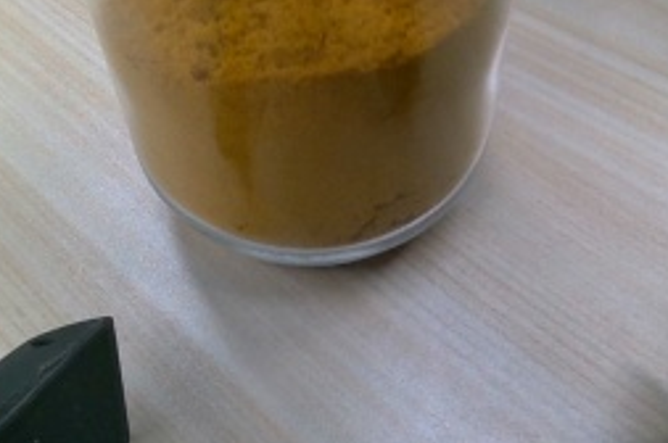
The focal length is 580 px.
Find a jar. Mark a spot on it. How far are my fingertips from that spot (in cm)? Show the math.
Where the fingertips would meet: at (395, 336), depth ≈ 11.2 cm
Jar: at (299, 119), depth ≈ 10.4 cm
Ahead = object depth − fingertip depth = 10.4 − 11.2 = -0.8 cm
Right of the fingertips ≈ -1.8 cm
Down from the fingertips ≈ -4.0 cm
Total distance = √(ahead² + right² + down²) = √((-0.8)² + (-1.8)² + (-4.0)²) = 4.5 cm
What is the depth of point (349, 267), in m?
0.15
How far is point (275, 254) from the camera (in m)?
0.14
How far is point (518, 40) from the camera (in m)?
0.18
